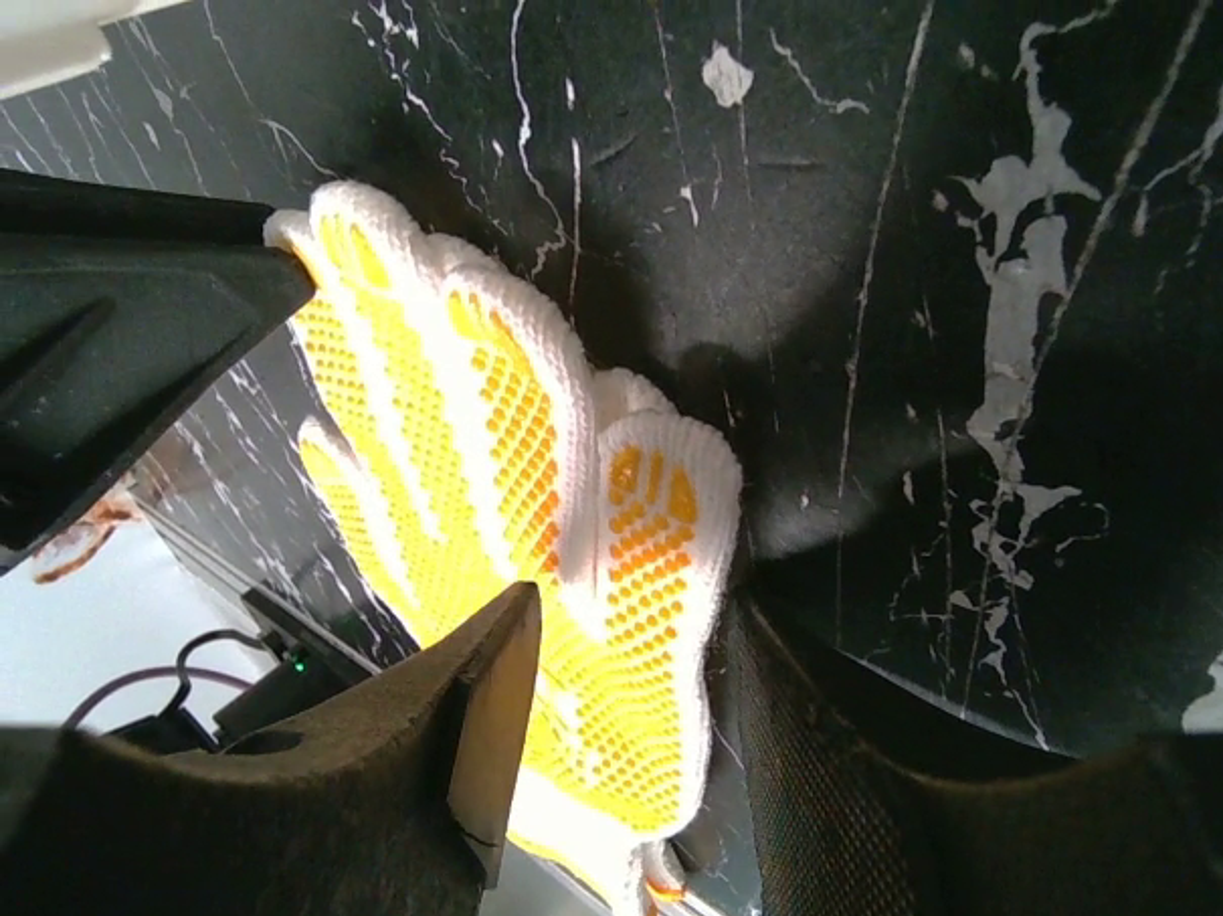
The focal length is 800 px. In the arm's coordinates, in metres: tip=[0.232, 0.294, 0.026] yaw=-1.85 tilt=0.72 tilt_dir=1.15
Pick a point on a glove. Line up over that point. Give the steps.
Glove: pixel (482, 464)
Where the gripper would land: (635, 598)
Gap right in the picture ≈ -0.037 m
Gap up in the picture ≈ 0.014 m
Picture right, in the arm's axes = (cos(yaw), sin(yaw)) = (cos(-1.85), sin(-1.85)) = (-0.276, -0.961)
Picture up, in the arm's axes = (-sin(yaw), cos(yaw)) = (0.961, -0.276)
Move = gap right × picture right + gap up × picture up = -0.037 × (-0.276, -0.961) + 0.014 × (0.961, -0.276) = (0.024, 0.032) m
Goal = tip + move = (0.232, 0.294) + (0.024, 0.032) = (0.256, 0.326) m
Length of the move = √(0.024² + 0.032²) = 0.040 m
Lined up before moving (within 0.02 m)? 0.040 ≥ 0.02, so no
